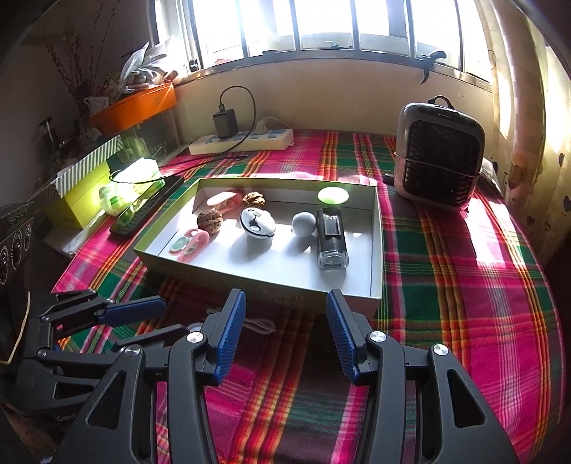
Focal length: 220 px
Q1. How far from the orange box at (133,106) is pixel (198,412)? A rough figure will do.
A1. 59 centimeters

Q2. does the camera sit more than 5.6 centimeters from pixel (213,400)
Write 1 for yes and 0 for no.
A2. 1

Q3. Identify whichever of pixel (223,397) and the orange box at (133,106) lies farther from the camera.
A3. the orange box at (133,106)

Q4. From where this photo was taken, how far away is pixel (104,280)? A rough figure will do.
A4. 22 centimeters

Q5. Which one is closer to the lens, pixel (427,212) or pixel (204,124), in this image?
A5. pixel (427,212)

